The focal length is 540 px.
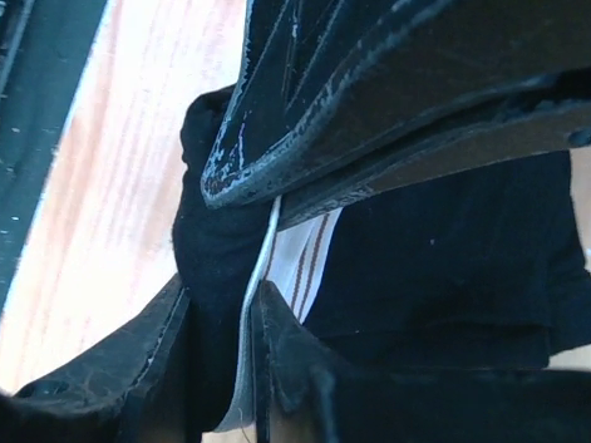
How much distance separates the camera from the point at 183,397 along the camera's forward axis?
0.398 ft

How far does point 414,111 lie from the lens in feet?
0.236

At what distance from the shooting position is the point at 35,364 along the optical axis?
19.3cm

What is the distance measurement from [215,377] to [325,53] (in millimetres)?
79

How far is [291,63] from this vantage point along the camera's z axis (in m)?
0.095

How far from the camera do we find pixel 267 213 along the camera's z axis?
11.8 centimetres

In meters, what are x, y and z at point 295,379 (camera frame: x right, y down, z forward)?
(0.000, 0.023, 0.078)

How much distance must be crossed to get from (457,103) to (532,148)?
18mm

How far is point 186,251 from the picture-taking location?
0.124 metres

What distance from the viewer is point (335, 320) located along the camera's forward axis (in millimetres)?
195

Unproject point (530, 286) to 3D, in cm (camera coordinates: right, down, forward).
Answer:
(8.4, 2.3, 20.0)

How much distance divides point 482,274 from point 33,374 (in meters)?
0.170

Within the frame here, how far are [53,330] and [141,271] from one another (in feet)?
0.131

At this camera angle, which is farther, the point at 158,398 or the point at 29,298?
the point at 29,298

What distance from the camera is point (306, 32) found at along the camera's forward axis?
9.0 centimetres

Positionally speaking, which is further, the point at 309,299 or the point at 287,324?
the point at 309,299

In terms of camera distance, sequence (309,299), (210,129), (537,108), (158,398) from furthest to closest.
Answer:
(309,299), (210,129), (158,398), (537,108)

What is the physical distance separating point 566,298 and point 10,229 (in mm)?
218

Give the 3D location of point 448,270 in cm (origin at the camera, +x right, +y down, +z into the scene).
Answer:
(5.5, 1.8, 20.0)

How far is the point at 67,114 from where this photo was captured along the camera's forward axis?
21.5cm

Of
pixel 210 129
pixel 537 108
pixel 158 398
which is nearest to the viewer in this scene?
pixel 537 108

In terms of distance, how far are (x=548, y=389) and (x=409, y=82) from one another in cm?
4.0

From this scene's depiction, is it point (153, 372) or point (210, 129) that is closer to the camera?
point (153, 372)
